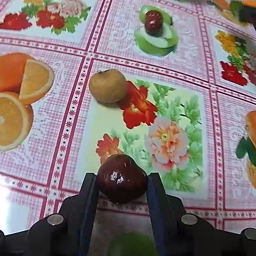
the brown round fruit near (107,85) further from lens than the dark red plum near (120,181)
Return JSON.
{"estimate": true}
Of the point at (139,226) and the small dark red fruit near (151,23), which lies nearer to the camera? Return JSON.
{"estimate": "point at (139,226)"}
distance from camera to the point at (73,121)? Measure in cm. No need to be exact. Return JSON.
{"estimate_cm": 15}
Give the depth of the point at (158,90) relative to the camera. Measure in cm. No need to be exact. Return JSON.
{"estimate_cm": 18}
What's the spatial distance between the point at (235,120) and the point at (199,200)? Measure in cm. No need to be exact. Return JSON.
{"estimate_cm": 9}
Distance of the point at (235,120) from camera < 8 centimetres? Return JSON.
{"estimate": false}
